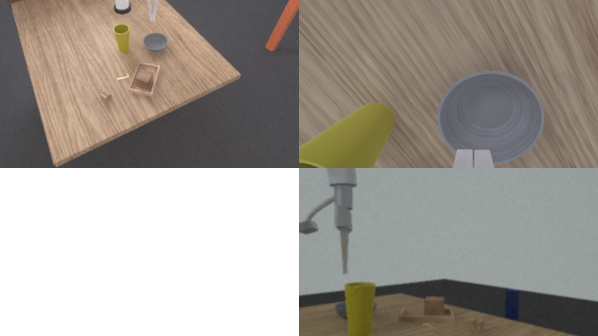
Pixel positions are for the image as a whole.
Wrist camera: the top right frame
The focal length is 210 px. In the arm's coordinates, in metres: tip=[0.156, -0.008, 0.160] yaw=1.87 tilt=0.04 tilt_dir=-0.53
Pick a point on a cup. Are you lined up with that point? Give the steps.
Cup: pixel (337, 156)
Going straight down, the gripper lands at: (477, 86)
Error right in the image ≈ -0.104 m
Error up in the image ≈ -0.022 m
Image right, in the arm's axes = (cos(yaw), sin(yaw)) = (cos(1.87), sin(1.87)) = (-0.295, 0.956)
Image up, in the arm's axes = (-sin(yaw), cos(yaw)) = (-0.956, -0.295)
Move = error right × image right + error up × image up = -0.104 × (-0.295, 0.956) + (-0.022) × (-0.956, -0.295) = (0.052, -0.093) m
Target = tip + move = (0.156, -0.008) + (0.052, -0.093) = (0.208, -0.101) m
Distance to move = √(0.052² + (-0.093)²) = 0.107 m
Lined up (within 0.02 m)? 0.107 ≥ 0.02, so no
